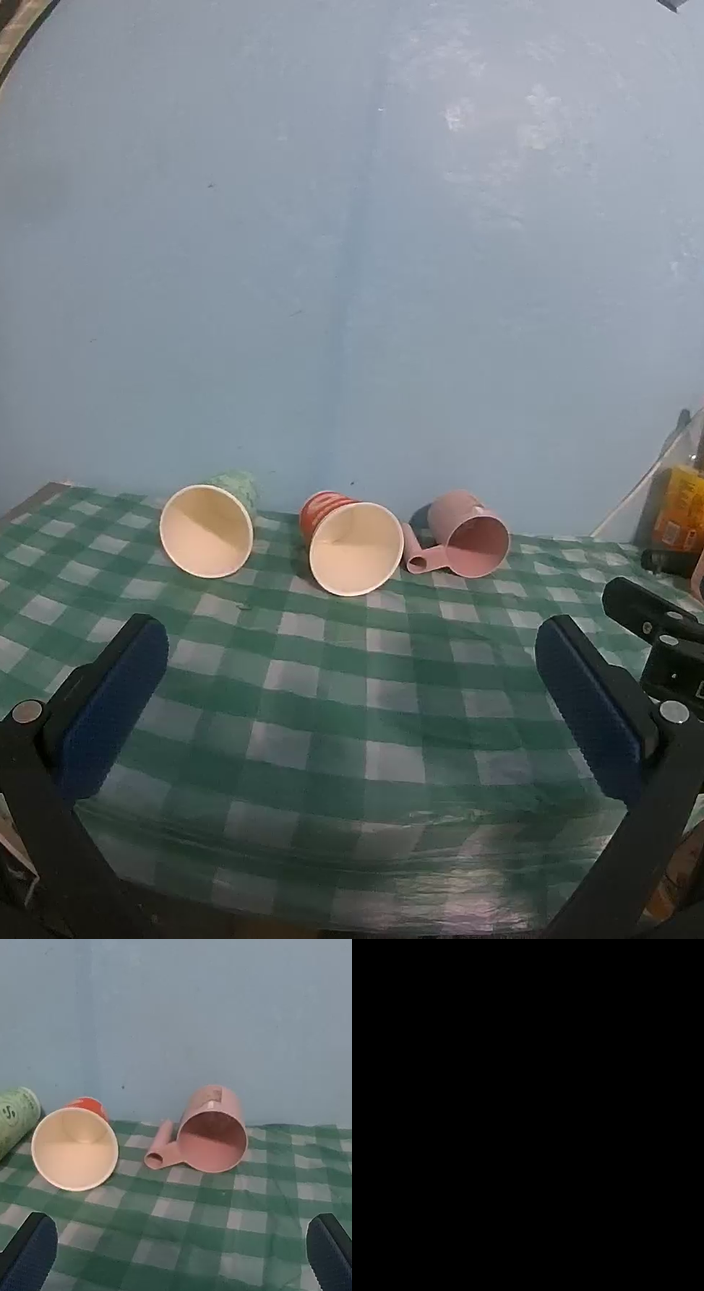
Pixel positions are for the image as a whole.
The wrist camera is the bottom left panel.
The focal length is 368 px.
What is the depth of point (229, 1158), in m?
0.401
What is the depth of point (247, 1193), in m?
0.362
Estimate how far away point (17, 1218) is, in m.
0.316
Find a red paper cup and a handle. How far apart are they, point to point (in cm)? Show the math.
Red paper cup: pixel (76, 1147), depth: about 38.7 cm
Handle: pixel (161, 1141), depth: about 42.2 cm
Offset in the image plane: about 9.1 cm
Depth offset = 42.2 - 38.7 = 3.5 cm
Distance = sqrt(offset in the image plane^2 + depth offset^2) = sqrt(9.1^2 + 3.5^2) = 9.7 cm
